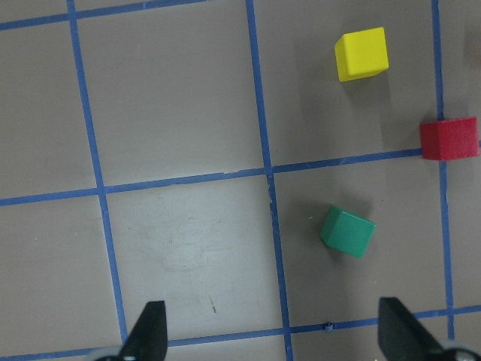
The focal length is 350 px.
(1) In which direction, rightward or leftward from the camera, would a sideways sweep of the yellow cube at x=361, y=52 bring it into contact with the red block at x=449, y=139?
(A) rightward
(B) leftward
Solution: (A)
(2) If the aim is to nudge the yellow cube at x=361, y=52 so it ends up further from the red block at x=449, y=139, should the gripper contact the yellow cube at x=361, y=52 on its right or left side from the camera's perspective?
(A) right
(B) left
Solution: (A)
